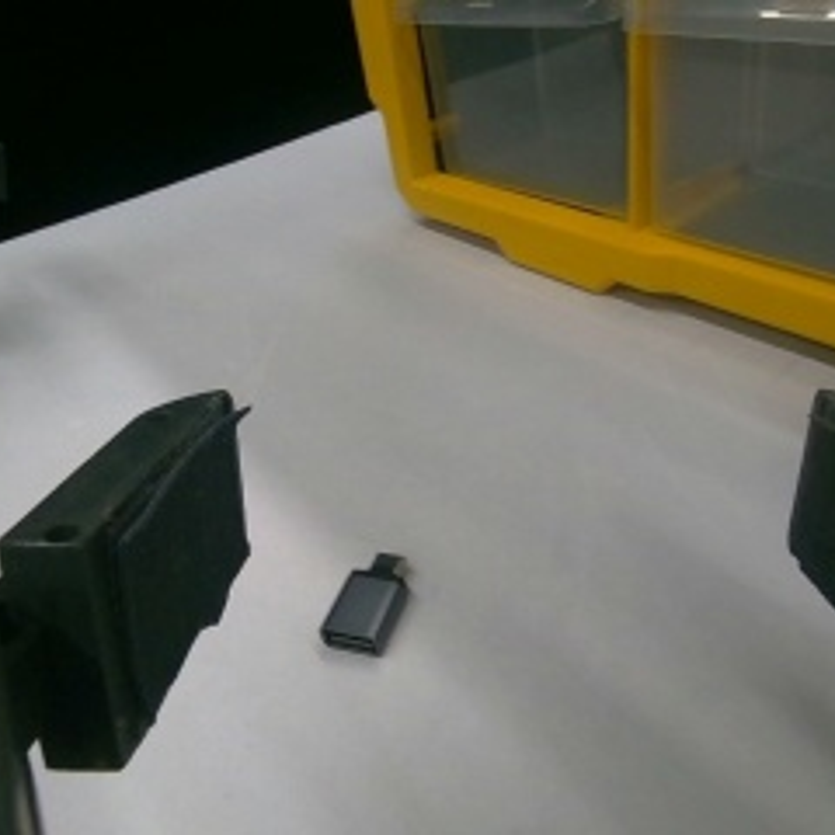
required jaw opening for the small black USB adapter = 15 mm
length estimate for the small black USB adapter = 25 mm
